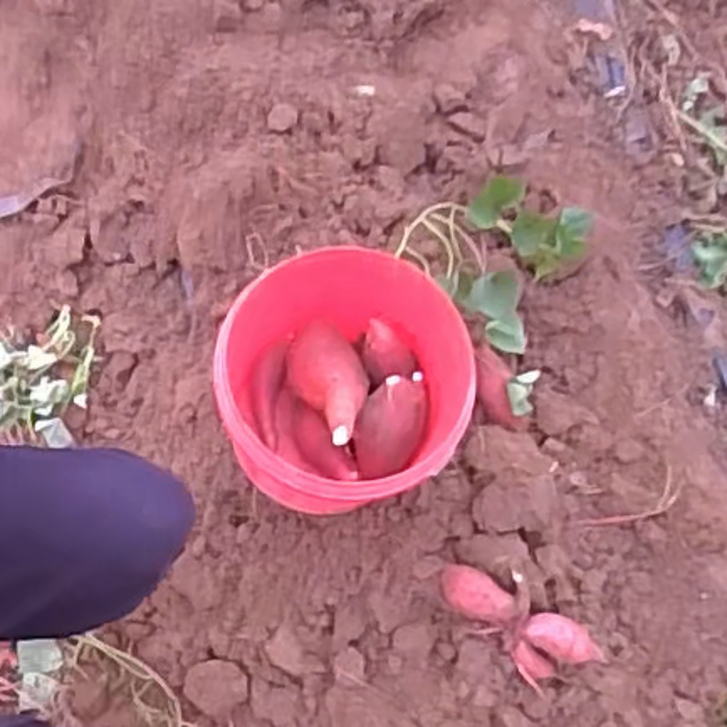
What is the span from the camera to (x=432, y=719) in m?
1.041

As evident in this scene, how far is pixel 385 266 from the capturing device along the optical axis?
1.016 metres

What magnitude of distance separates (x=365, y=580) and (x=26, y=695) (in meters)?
0.479

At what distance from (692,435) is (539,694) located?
0.406 metres

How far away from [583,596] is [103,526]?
687 millimetres

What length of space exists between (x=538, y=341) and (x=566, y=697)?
47.3cm

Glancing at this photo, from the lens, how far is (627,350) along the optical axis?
1304 millimetres

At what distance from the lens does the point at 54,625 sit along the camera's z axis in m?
0.705

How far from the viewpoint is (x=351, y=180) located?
4.427 ft

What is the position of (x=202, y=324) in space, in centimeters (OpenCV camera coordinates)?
(-22.2, -5.1, 130.7)

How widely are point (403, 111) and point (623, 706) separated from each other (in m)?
0.852

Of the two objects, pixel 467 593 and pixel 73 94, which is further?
pixel 73 94

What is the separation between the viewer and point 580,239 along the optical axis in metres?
1.232

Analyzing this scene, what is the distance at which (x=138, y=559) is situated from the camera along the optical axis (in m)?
0.680

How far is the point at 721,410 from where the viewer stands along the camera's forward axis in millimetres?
1345

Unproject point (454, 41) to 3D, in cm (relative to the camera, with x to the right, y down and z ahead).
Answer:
(13.5, -49.1, 153.2)

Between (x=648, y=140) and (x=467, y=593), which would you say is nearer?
(x=467, y=593)

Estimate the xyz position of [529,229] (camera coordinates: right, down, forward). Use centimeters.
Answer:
(20.5, -16.4, 123.1)

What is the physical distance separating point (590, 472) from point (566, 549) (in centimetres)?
11.5

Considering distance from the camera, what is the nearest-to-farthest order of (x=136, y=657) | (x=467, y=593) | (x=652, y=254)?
(x=467, y=593), (x=136, y=657), (x=652, y=254)

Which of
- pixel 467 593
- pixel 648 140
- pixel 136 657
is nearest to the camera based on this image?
pixel 467 593

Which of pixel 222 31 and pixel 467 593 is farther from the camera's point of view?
pixel 222 31

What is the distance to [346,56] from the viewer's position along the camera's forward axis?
1483 mm
